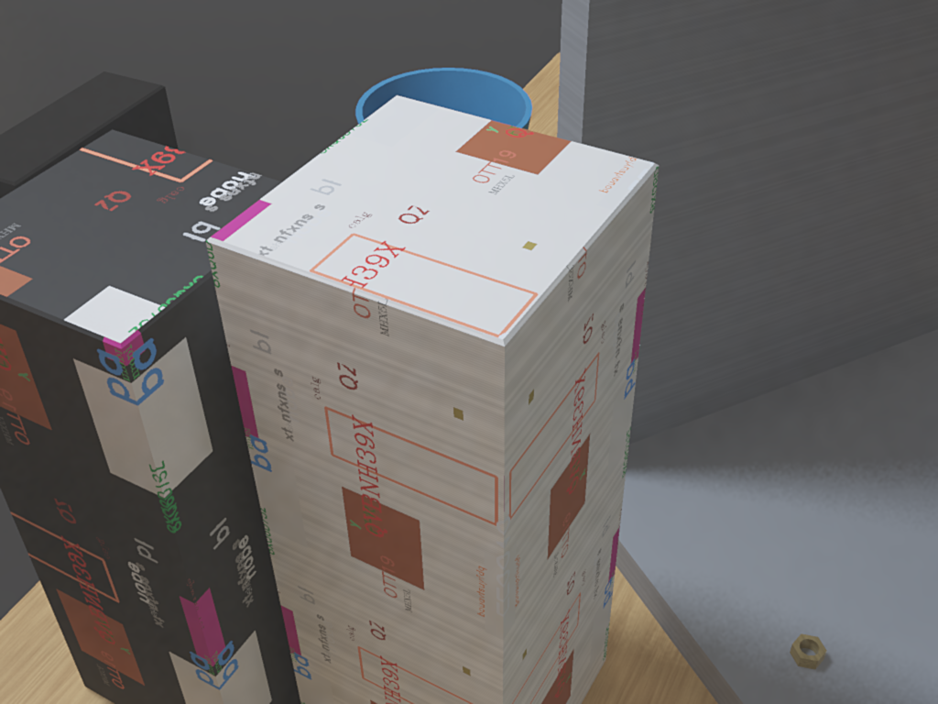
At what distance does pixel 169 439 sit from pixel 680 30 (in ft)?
0.628

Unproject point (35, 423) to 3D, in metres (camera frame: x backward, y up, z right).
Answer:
(-0.278, -0.018, -0.109)

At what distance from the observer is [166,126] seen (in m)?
2.083

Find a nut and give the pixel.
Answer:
(810, 644)

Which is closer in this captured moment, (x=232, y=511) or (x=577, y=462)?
(x=577, y=462)

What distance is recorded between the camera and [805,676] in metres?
0.360

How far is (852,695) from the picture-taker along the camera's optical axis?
0.354m

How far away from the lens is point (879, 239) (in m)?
0.436

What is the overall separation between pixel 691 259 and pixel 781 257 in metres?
0.044

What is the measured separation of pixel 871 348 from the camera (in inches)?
18.89

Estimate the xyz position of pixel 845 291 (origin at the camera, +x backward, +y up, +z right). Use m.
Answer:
(-0.447, 0.024, 0.153)

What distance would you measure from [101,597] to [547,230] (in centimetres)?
18.1

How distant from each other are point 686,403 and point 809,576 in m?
0.085

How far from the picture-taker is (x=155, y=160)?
294mm

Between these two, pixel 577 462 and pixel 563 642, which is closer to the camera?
pixel 577 462

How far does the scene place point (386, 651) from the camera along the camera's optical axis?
300 millimetres

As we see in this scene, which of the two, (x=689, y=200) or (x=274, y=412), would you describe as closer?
(x=274, y=412)

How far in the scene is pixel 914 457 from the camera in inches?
17.09
